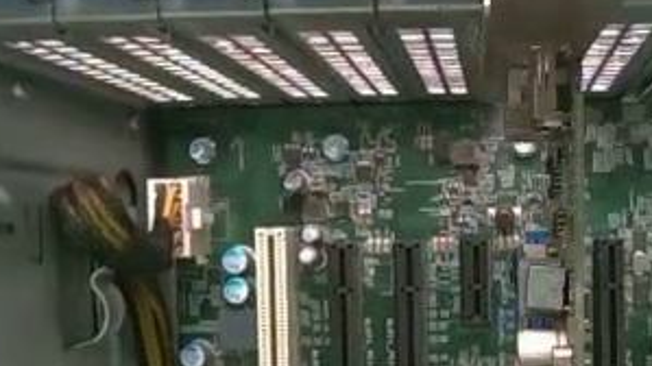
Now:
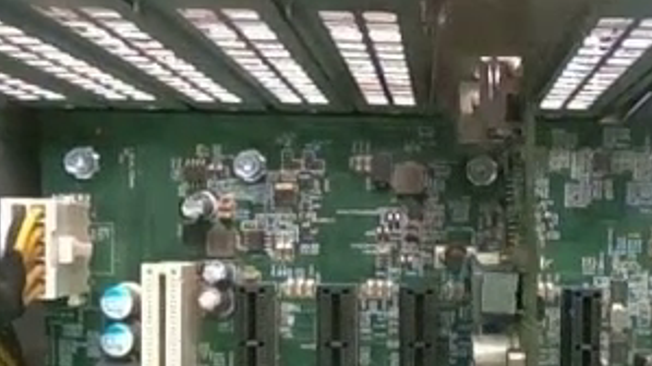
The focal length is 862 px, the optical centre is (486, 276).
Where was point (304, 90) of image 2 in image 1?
[379, 85]
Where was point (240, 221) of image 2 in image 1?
[329, 192]
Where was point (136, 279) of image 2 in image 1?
[248, 242]
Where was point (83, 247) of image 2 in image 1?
[208, 217]
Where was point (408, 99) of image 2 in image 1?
[462, 88]
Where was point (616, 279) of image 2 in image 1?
[637, 231]
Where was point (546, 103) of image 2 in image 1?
[572, 87]
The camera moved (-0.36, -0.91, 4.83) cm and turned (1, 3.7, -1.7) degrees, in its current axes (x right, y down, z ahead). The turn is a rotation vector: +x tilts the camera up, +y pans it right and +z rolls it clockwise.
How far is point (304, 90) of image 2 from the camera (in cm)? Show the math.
Match in image 1: (379, 85)
Lens distortion: small
With the camera's turn undone = (379, 85) rotated by (-1, -3.7, 1.7) degrees = (328, 95)
Parallax in x = 328 - 304 = 24 px
Pixels from centre = 328 - 486 = -158 px
Depth = (focal length * move right - pixels from centre * move ahead) / parallax = (862 * (-0.36) - (-158) * 4.83) / 24 = (-310.32 - (-763.14)) / 24 = 452.82 / 24 = 18.9 cm
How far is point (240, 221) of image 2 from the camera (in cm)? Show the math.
Match in image 1: (329, 192)
Lens distortion: small
With the camera's turn undone = (329, 192) rotated by (-1, -3.7, 1.7) degrees = (273, 201)
Parallax in x = 273 - 240 = 33 px
Pixels from centre = 273 - 486 = -213 px
Depth = (focal length * move right - pixels from centre * move ahead) / parallax = (862 * (-0.36) - (-213) * 4.83) / 33 = (-310.32 - (-1028.79)) / 33 = 718.47 / 33 = 21.8 cm
